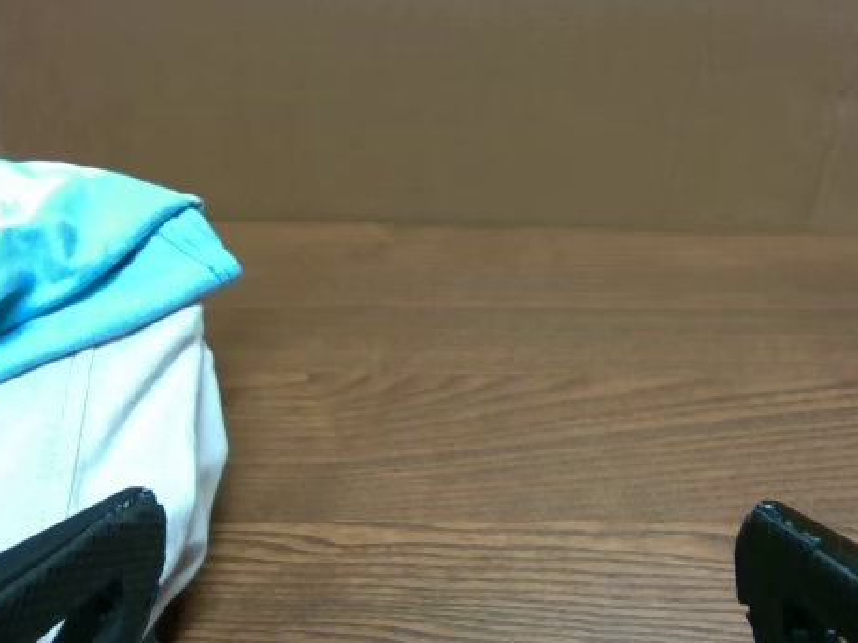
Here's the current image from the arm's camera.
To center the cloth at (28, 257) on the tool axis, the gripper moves 18.9 cm left and 2.5 cm down.
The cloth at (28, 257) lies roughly 26.0 cm from the fingertips.
